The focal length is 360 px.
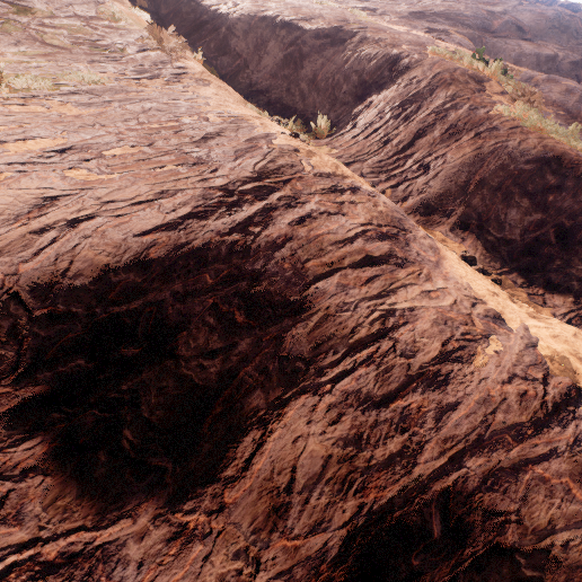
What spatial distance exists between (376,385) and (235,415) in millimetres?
1307

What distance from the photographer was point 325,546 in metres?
2.57

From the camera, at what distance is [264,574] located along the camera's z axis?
8.43 feet

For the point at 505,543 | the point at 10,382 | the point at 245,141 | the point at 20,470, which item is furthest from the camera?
the point at 245,141

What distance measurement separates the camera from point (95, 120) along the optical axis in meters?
6.18

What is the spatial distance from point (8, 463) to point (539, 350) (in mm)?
4689

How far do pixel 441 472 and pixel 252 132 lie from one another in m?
5.43

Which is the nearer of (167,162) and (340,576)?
(340,576)

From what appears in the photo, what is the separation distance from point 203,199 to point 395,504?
3700 millimetres

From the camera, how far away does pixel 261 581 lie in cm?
255

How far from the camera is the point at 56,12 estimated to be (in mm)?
9777

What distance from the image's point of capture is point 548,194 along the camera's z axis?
7.23 meters

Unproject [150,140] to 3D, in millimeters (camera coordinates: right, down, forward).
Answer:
(-2100, -2236, 5706)

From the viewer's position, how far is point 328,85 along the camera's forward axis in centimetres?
1150

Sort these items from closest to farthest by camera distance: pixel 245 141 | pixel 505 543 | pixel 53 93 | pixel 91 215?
pixel 505 543, pixel 91 215, pixel 245 141, pixel 53 93

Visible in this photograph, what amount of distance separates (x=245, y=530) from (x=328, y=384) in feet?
4.44

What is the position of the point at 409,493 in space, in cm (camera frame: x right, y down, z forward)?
(90, 154, 259)

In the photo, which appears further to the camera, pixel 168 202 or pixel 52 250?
pixel 168 202

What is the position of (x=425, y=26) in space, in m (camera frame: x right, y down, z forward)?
(6.46, -12.50, 18.00)

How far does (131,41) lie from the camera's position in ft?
32.7

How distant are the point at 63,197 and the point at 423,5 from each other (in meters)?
24.6

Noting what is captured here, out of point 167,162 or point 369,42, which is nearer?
point 167,162

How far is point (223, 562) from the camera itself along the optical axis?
2652mm
